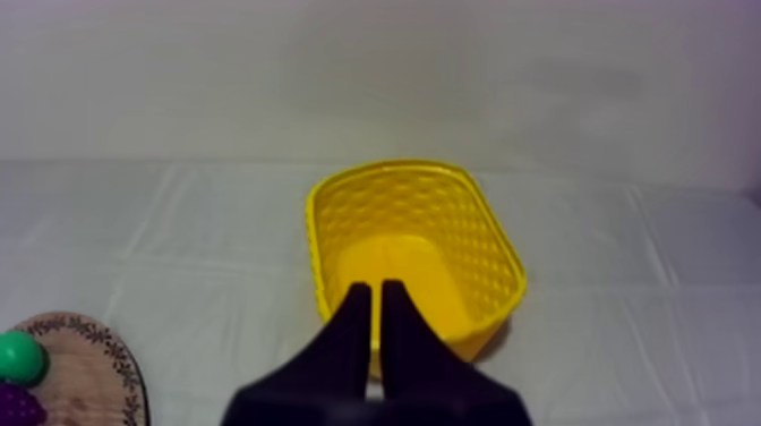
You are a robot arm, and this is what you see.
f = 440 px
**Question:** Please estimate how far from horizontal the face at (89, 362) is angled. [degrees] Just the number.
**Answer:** 10

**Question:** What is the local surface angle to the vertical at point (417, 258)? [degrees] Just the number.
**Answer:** 87

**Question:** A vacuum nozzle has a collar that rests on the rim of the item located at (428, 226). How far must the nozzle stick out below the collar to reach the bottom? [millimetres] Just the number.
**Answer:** 102

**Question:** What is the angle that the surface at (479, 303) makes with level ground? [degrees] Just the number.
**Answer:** 72

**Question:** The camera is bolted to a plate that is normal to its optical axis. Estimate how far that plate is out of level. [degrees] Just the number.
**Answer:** 44

